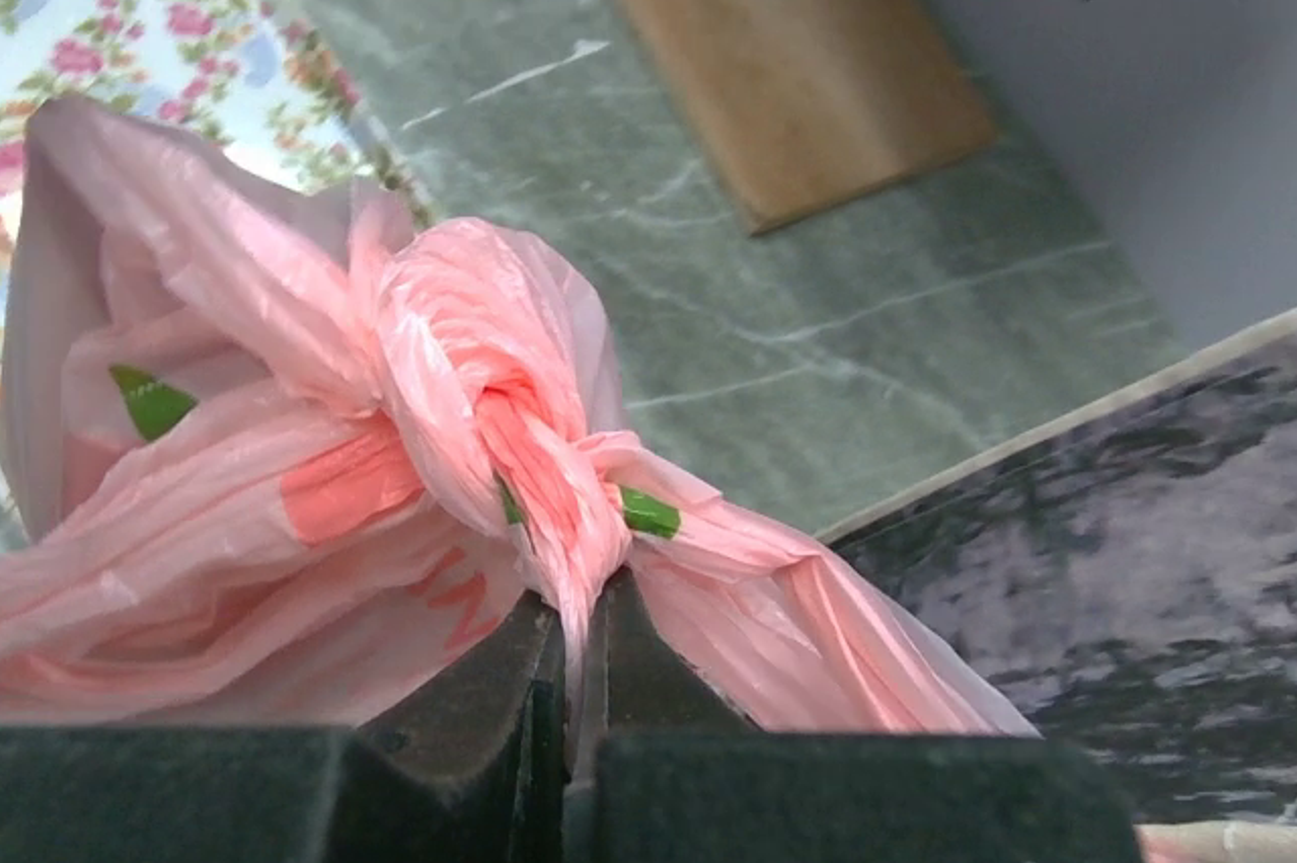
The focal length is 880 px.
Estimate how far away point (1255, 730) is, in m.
0.170
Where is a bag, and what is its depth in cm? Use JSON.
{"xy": [329, 456], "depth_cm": 13.5}
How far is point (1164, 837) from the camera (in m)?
0.143
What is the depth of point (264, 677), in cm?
16.0
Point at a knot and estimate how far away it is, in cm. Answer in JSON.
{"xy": [471, 315], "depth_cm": 13.0}
